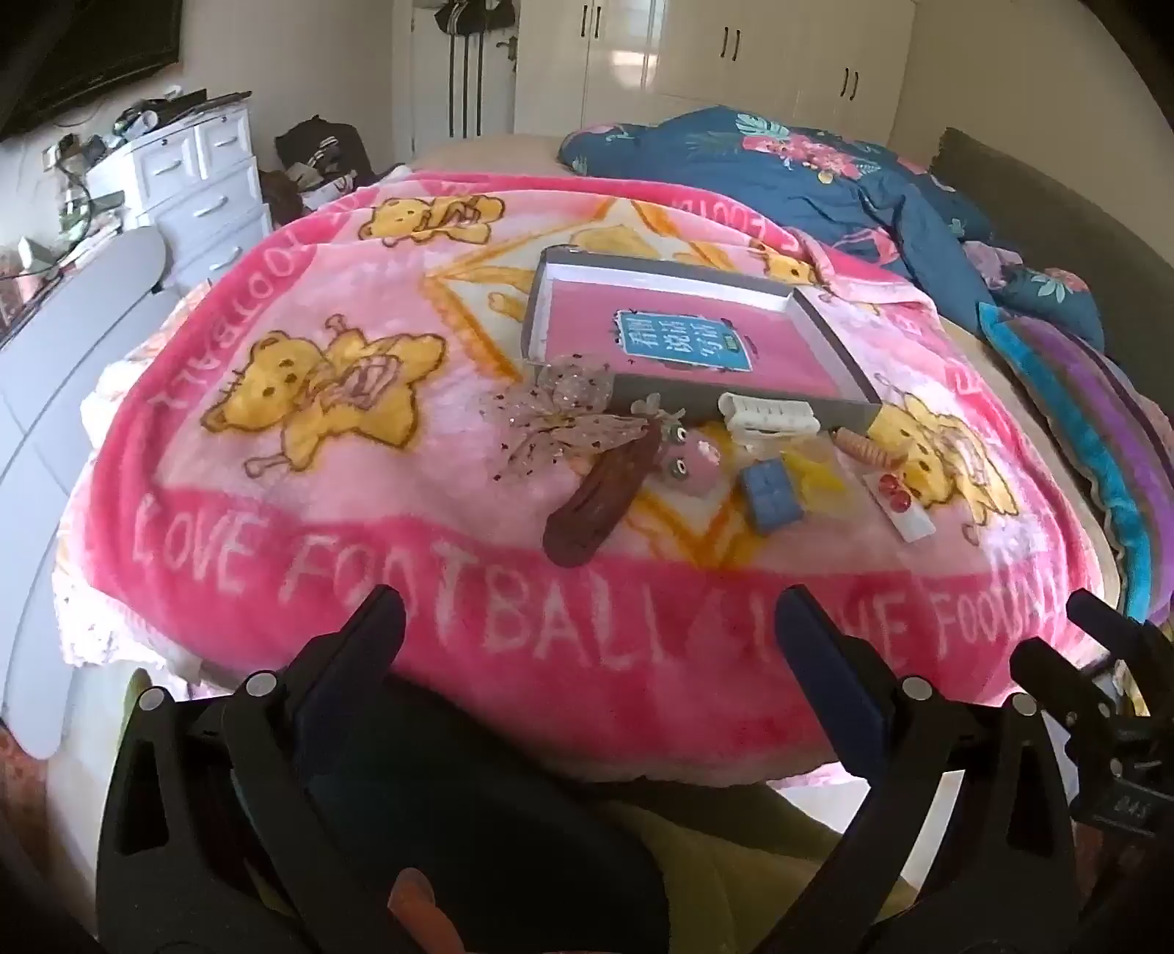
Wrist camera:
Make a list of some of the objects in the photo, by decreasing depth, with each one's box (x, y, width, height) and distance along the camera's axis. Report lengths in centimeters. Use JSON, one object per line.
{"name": "blue floral quilt", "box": [559, 106, 434, 228], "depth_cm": 60.0}
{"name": "gray shallow box", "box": [522, 246, 358, 188], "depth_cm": 32.8}
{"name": "yellow plastic toy", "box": [781, 445, 69, 70], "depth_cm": 27.3}
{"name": "pink toy with eyes", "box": [658, 421, 64, 76], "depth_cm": 27.3}
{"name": "blue block", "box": [739, 459, 64, 77], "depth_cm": 26.8}
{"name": "brown eggplant toy", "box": [543, 422, 119, 146], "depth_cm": 25.0}

